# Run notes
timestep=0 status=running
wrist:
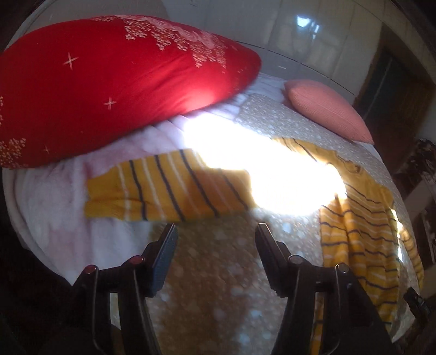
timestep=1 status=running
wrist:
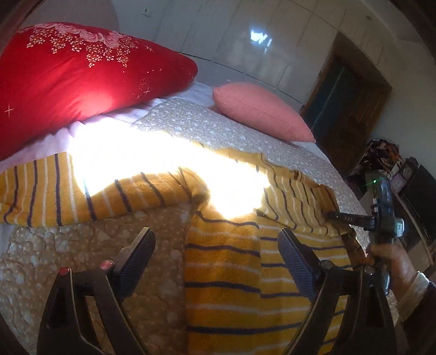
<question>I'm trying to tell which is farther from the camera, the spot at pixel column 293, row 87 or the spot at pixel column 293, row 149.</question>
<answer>The spot at pixel column 293, row 87</answer>
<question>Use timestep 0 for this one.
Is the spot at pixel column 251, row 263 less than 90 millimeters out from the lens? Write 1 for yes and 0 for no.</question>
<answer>0</answer>
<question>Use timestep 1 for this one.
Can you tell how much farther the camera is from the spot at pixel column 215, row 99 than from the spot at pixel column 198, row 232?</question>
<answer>Around 340 millimeters</answer>
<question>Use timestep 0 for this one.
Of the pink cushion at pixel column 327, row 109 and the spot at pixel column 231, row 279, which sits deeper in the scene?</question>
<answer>The pink cushion at pixel column 327, row 109</answer>
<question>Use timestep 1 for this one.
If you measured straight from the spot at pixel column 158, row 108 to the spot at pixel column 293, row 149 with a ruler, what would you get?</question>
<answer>Around 506 millimeters</answer>
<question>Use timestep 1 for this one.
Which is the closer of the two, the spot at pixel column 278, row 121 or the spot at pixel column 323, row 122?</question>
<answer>The spot at pixel column 278, row 121</answer>
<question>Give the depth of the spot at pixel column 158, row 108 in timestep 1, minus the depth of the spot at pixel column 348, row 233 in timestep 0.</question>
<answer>220 millimeters</answer>
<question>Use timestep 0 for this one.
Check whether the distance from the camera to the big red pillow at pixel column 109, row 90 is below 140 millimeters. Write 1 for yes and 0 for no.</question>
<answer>0</answer>
